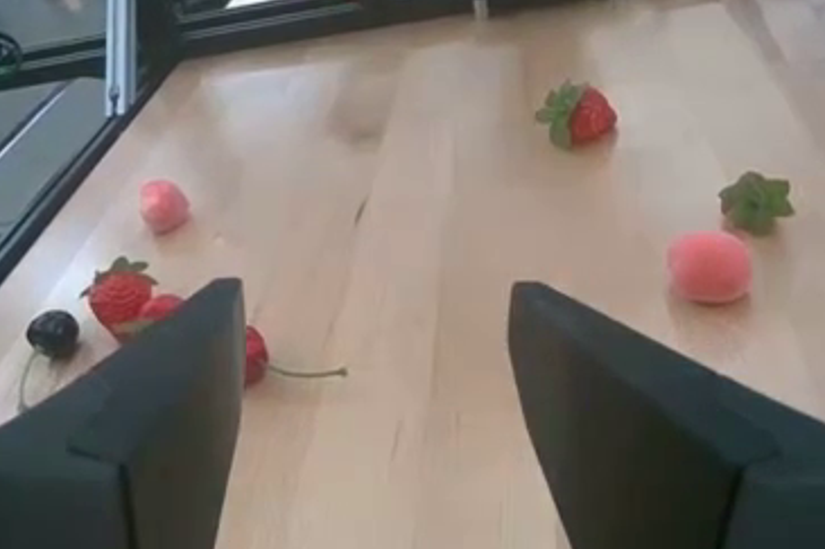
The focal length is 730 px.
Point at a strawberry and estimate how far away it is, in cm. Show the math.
Location: (577, 111)
Edge pixels: (550, 134), (602, 95)
Size in pixels = sqrt((602 - 550)^2 + (134 - 95)^2) = 65 px
Actual size ≈ 3.7 cm
Distance from the camera = focal length * actual size / size in pixels = 730 * 3.7 / 65 = 41.6 cm
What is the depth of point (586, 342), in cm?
8.3
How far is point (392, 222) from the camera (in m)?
0.414
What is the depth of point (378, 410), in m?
0.305
